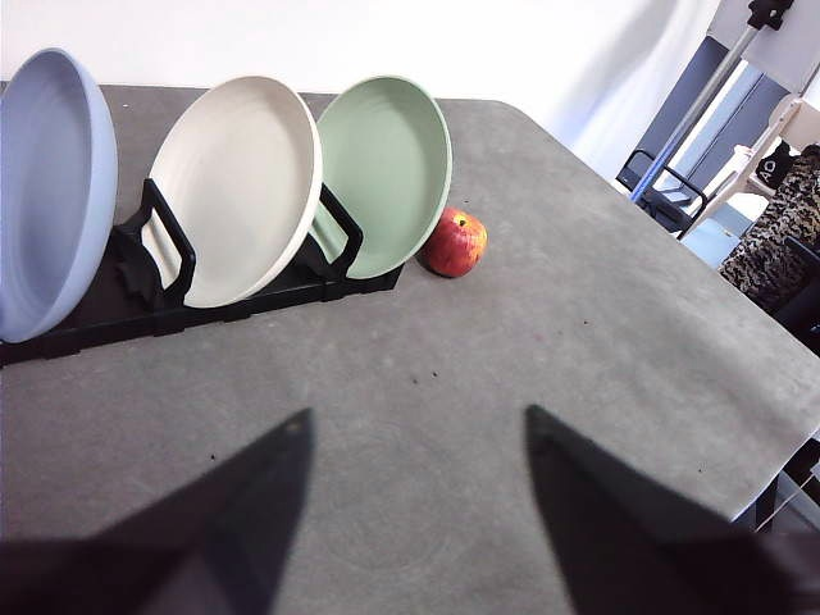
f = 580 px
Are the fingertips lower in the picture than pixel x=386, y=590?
No.
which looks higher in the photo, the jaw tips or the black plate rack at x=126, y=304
The black plate rack at x=126, y=304 is higher in the photo.
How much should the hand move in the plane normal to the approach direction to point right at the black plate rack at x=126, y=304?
Shift 9.5 inches to the left and 3.7 inches down.
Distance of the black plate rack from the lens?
Around 18.9 inches.
